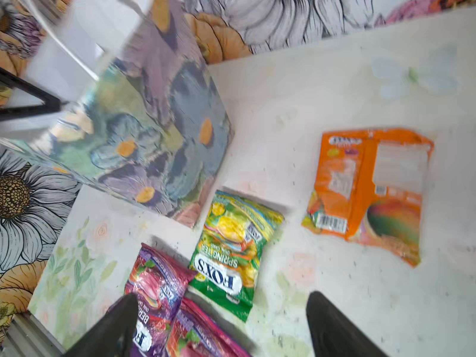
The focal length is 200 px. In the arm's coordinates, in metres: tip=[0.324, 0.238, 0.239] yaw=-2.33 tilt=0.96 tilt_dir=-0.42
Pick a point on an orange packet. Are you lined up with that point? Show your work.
Orange packet: pixel (372, 191)
Where the gripper would land if it went straight down: (293, 289)
Error right in the image ≈ 0.114 m
Error up in the image ≈ 0.107 m
Image right, in the arm's axes = (cos(yaw), sin(yaw)) = (cos(-2.33), sin(-2.33)) = (-0.688, -0.725)
Image up, in the arm's axes = (-sin(yaw), cos(yaw)) = (0.725, -0.688)
Move = error right × image right + error up × image up = 0.114 × (-0.688, -0.725) + 0.107 × (0.725, -0.688) = (-0.001, -0.156) m
Target = tip + move = (0.324, 0.238) + (-0.001, -0.156) = (0.323, 0.082) m
Distance to move = √((-0.001)² + (-0.156)²) = 0.156 m
Lined up (within 0.02 m)? 0.156 ≥ 0.02, so no
